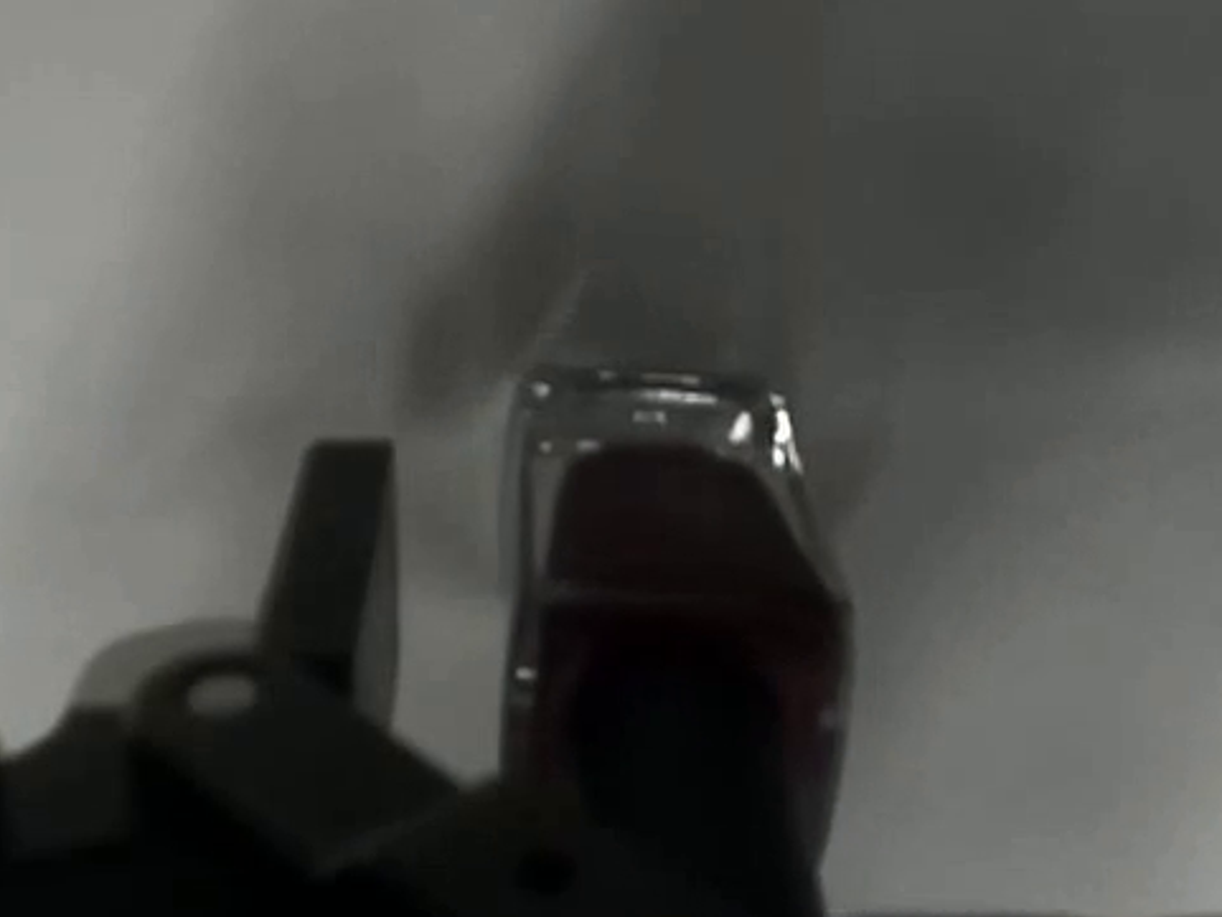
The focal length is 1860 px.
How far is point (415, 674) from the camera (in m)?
0.193
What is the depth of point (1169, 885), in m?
0.202
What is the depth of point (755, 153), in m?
0.175
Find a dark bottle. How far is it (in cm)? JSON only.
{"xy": [689, 544], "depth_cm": 15.2}
